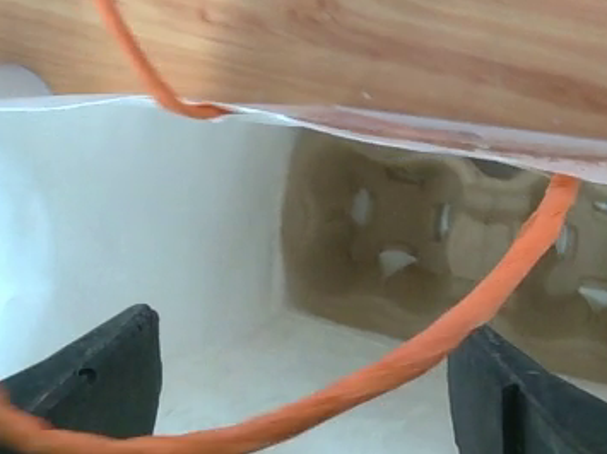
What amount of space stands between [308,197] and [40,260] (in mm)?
207

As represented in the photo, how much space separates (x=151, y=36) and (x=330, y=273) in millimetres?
192

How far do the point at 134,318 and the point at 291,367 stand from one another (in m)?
0.221

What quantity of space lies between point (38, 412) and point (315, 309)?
0.320m

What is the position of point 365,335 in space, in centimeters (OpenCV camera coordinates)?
(3.4, 5.9, 39.5)

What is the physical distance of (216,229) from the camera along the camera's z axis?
12.84 inches

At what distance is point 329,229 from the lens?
0.414 metres

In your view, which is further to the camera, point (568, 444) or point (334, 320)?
point (334, 320)

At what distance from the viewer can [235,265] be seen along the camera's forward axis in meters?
0.352

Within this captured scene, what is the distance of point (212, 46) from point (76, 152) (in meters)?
0.242

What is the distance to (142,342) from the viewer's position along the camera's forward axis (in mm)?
137

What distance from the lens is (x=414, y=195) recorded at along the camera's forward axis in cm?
40.8

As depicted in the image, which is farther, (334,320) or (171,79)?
(171,79)

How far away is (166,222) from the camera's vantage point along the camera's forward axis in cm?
28.2

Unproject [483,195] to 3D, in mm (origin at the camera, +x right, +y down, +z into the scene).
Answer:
(97, -17, 392)

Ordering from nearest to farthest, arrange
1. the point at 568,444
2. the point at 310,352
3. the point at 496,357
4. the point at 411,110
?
the point at 568,444 → the point at 496,357 → the point at 310,352 → the point at 411,110

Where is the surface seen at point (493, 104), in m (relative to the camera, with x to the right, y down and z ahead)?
(0.101, -0.065, 0.385)

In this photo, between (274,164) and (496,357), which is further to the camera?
(274,164)

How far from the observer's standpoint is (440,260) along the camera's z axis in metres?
0.407

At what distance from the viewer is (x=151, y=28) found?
467mm

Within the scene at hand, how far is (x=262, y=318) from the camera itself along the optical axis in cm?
39.0

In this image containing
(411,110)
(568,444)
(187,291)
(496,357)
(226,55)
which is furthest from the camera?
(226,55)

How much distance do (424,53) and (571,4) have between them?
0.079m
